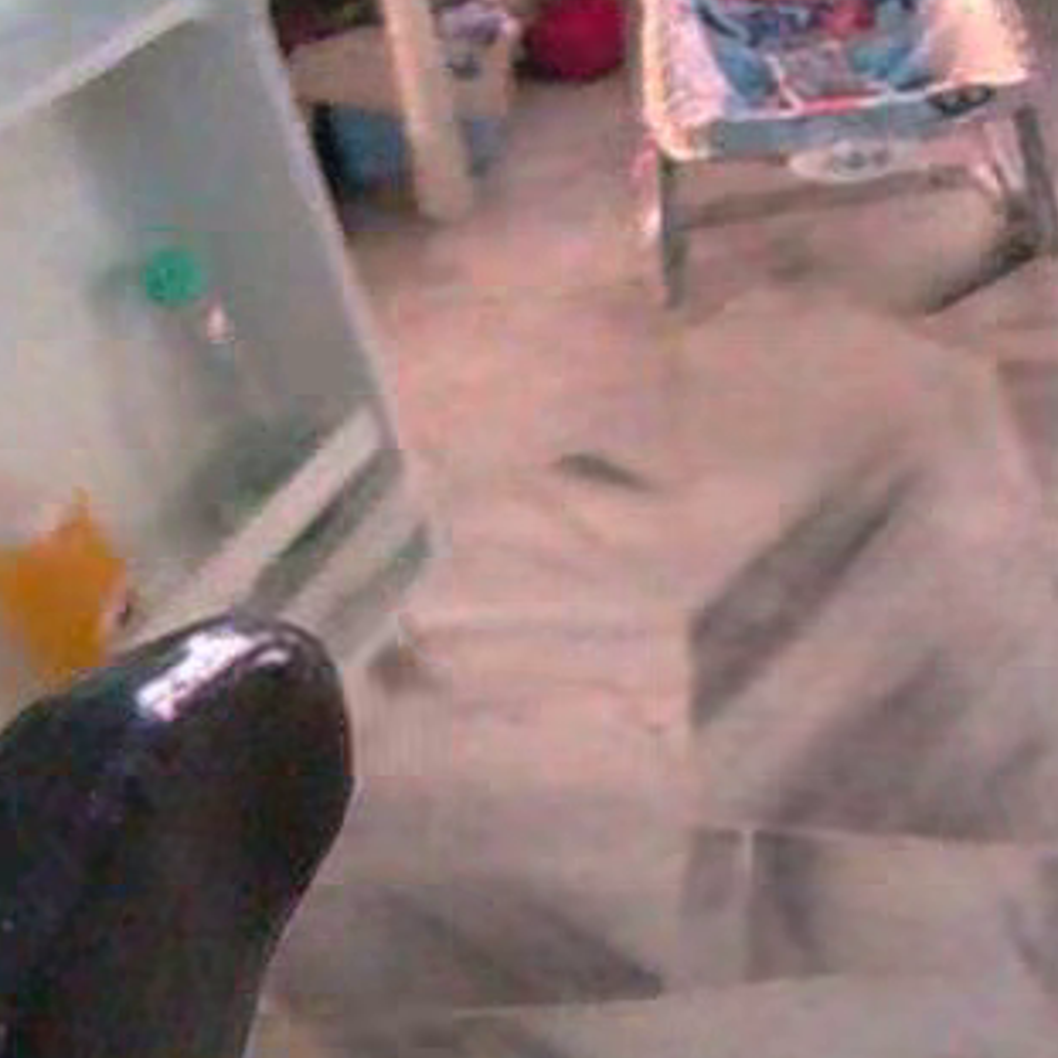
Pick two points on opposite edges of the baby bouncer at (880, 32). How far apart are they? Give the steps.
Real span ≈ 38.7 cm
Endpoints: (642, 72), (1018, 10)
Apparent span = √((1018 - 642)² + (72 - 10)²) = 381 px
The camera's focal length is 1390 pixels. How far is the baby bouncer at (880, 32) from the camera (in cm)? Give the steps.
Distance = focal length × real span / apparent span = 1390 × 38.7 / 381 = 141.2 cm
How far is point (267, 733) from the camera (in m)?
0.09
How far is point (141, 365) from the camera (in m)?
0.65
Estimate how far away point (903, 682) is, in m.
1.09
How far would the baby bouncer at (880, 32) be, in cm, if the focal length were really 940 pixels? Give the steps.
Distance = focal length × real span / apparent span = 940 × 38.7 / 381 = 95.5 cm
